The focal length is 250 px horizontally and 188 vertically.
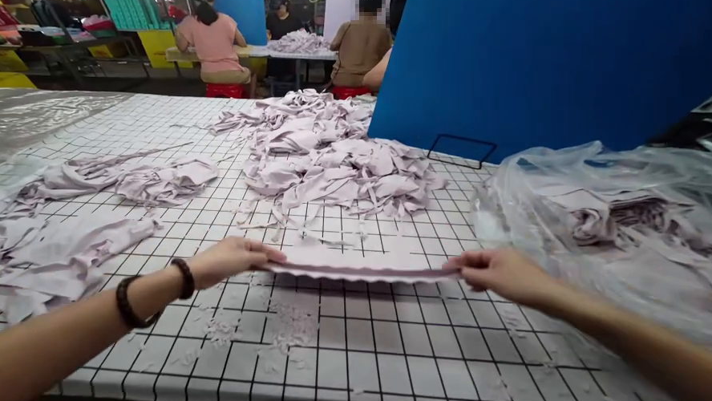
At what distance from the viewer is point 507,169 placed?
1.846 ft

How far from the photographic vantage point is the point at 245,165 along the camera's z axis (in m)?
0.61

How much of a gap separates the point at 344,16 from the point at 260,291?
105.89 inches

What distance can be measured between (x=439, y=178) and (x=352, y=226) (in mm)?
329

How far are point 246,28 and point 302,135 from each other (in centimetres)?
229.8

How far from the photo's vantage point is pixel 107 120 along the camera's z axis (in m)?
0.74

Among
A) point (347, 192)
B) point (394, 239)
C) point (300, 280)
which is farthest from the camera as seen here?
point (347, 192)

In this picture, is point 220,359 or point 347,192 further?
point 347,192

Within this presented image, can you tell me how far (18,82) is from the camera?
1046 millimetres

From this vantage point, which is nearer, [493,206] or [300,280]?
[300,280]

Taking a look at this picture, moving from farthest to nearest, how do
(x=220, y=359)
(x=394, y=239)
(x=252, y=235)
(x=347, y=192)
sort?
(x=347, y=192) > (x=394, y=239) > (x=252, y=235) > (x=220, y=359)

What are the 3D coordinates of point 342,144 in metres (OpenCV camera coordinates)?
(-0.042, -0.217, 0.723)

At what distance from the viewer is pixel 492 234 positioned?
56.3cm

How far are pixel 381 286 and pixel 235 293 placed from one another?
238mm

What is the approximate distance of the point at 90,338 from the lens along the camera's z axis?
20.6cm

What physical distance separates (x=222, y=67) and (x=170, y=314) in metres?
2.20

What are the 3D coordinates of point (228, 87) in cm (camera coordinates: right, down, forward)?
(-111.5, -132.3, 193.7)

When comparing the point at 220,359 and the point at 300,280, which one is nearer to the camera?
the point at 220,359

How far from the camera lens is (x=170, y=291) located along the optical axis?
0.25m

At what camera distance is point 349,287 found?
44.0 centimetres

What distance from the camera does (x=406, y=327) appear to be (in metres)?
0.41

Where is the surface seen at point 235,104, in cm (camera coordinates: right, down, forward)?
(-52.2, -55.5, 97.5)

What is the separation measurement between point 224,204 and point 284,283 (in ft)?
0.87
